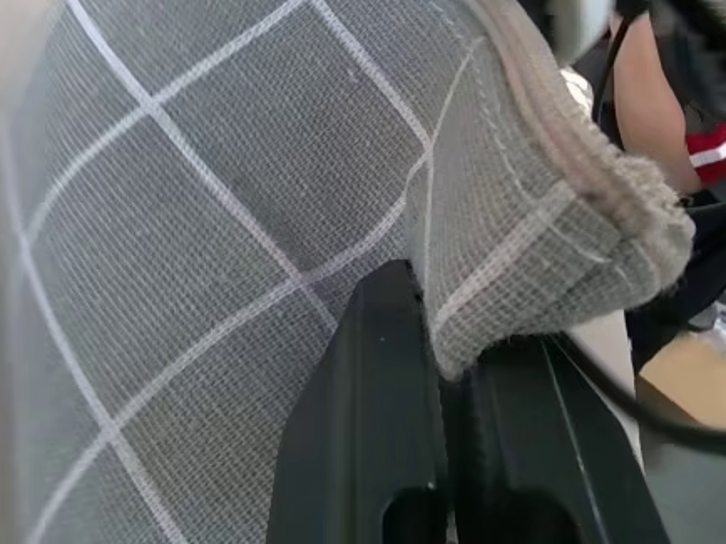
Between the surface at (x=393, y=340) and the plaid fabric @ (x=235, y=211), the one more in the foreground is the surface at (x=393, y=340).
From the viewpoint of this photo, the surface at (x=407, y=32) is 10.0 cm away.
By my estimate, the surface at (x=224, y=414) is 9.7 cm from the camera.
The distance from the surface at (x=224, y=414) to the plaid fabric @ (x=235, y=211) is 3.1 cm.
Measured from the camera, the surface at (x=559, y=146) is 6.4 cm away.
distance from the surface at (x=251, y=5) to the surface at (x=407, y=32) is roughly 3.0 cm
